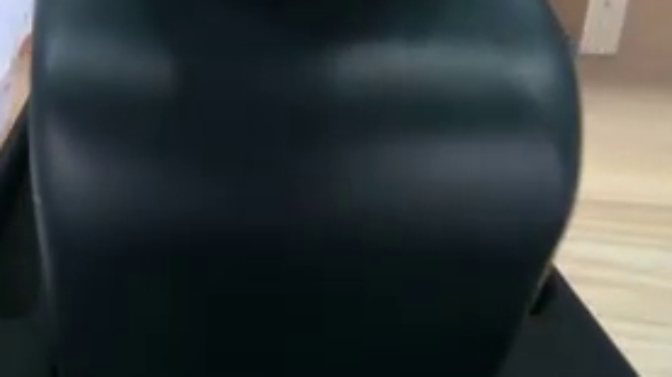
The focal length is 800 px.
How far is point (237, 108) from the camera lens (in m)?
0.05

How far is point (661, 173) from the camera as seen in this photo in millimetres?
379

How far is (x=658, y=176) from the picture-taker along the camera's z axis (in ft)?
1.24

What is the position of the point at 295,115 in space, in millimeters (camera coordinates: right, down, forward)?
(-3, -5, 55)

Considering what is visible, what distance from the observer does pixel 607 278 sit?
1.071ft

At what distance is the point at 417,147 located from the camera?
0.187 ft

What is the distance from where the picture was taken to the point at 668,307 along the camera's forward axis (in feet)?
1.05

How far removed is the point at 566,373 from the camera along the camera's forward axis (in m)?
0.08

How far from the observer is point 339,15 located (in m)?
0.06

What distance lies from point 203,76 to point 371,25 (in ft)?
0.04

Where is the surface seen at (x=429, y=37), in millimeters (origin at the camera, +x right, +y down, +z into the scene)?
(6, -11, 59)

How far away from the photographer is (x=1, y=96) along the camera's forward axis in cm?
32.0

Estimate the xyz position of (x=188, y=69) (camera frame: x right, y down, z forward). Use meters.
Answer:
(-0.010, -0.008, 0.054)
